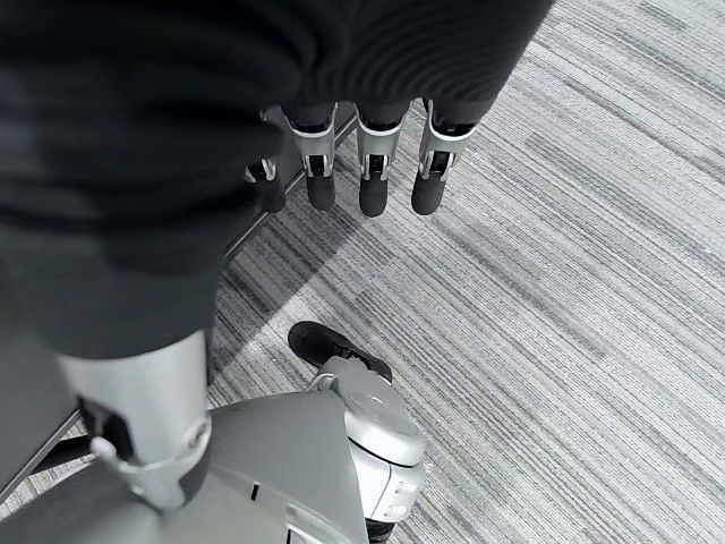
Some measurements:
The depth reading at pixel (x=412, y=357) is 22 inches.
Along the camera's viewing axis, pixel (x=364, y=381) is 13 inches out.
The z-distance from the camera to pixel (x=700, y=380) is 19 inches.
